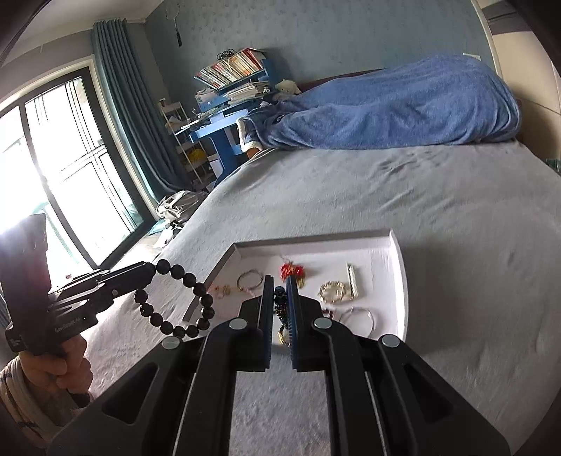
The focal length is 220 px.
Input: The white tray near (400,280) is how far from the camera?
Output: About 23.3 cm.
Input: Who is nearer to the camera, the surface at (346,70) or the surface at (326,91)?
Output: The surface at (326,91).
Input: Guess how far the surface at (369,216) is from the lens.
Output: About 40.8 cm.
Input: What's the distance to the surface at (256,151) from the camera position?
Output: About 106.5 cm.
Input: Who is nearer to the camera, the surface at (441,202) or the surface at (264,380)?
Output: The surface at (264,380).
